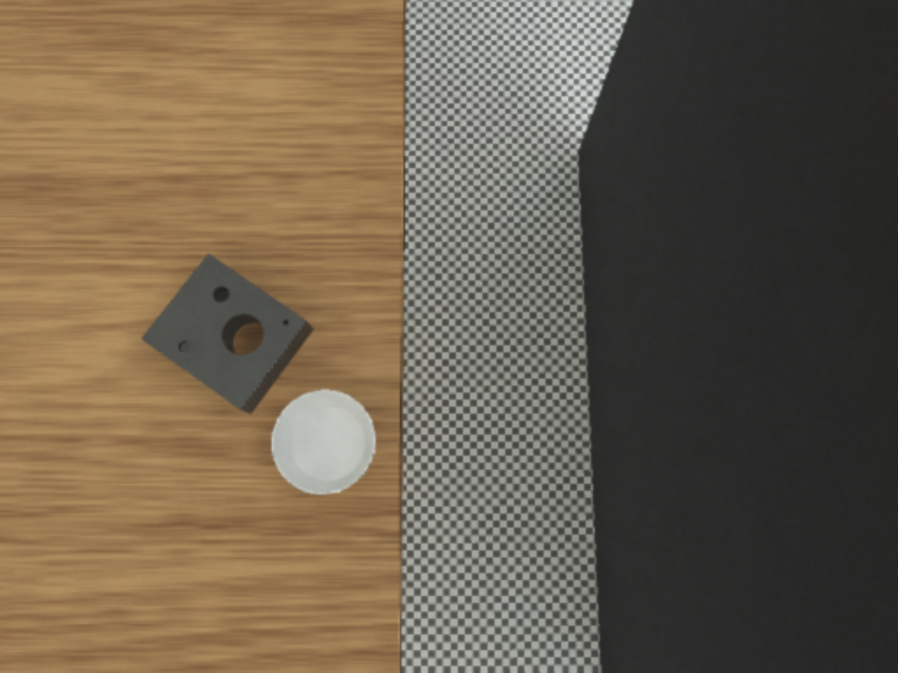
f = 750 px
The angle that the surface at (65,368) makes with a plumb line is 90°.
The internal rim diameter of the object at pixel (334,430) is 9 centimeters.
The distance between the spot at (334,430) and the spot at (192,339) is 16 centimeters.
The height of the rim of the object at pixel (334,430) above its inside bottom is 3 centimeters.
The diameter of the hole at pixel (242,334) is 4 centimeters.
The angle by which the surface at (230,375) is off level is 0°.
